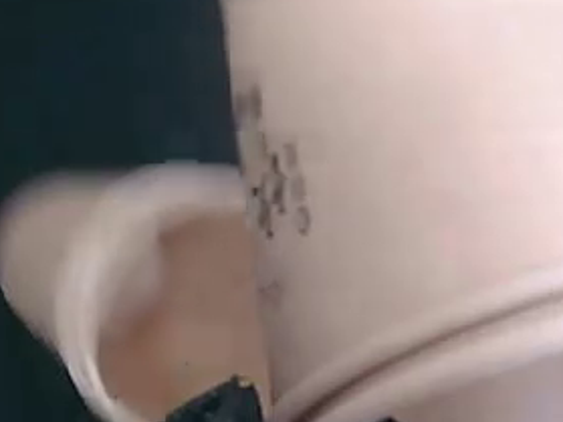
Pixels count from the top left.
Seen from the camera, pixel (214, 172) lies at a depth of thirty-five centimetres.
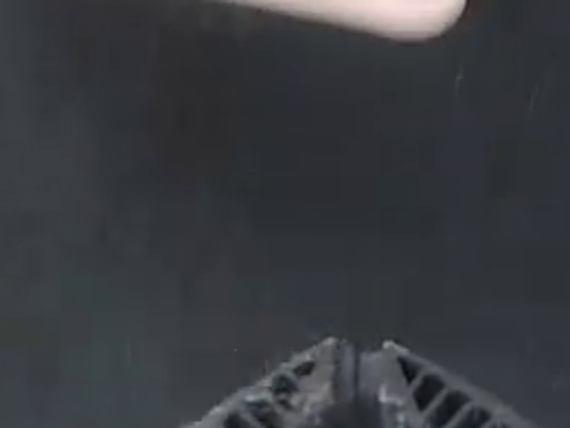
Seen from the camera, pixel (446, 260) lies at a depth of twenty-four centimetres.
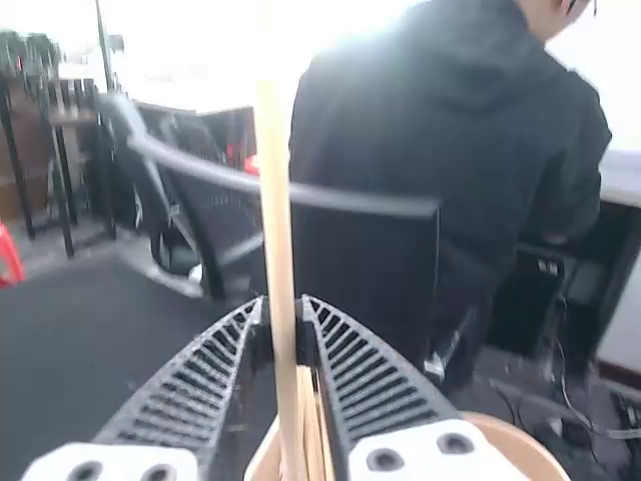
Seen from the camera, pixel (446, 169) lies at a depth of sixty-two centimetres.
